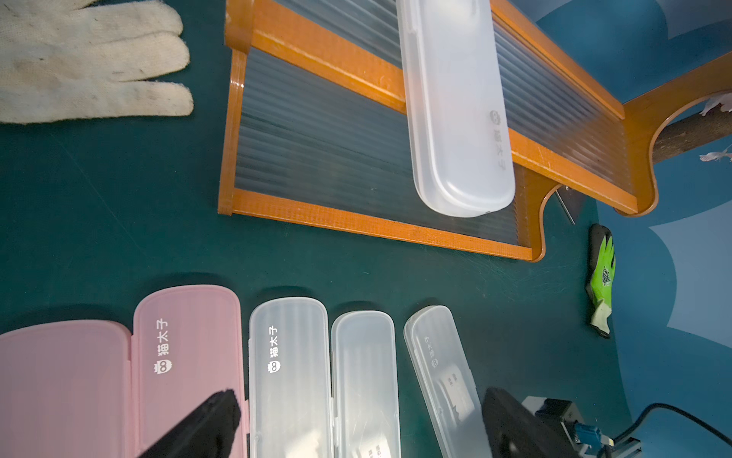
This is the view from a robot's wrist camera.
closer to fingertips, the labelled pink case at pixel (97, 392) vs the white glove at pixel (77, 58): The labelled pink case
